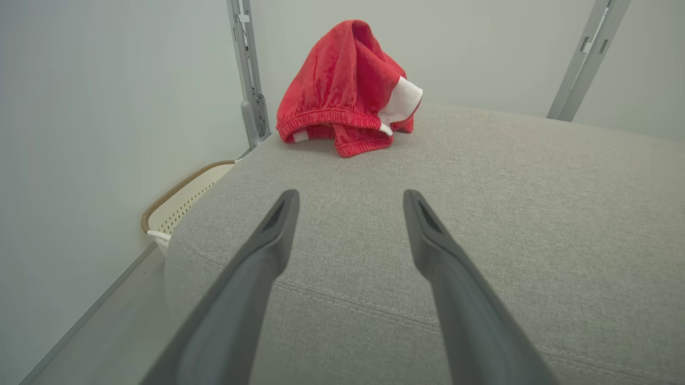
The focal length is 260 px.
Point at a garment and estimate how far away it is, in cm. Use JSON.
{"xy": [350, 100], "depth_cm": 31.2}
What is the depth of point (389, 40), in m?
0.775
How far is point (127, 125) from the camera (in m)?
0.482
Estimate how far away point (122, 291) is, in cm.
50.8
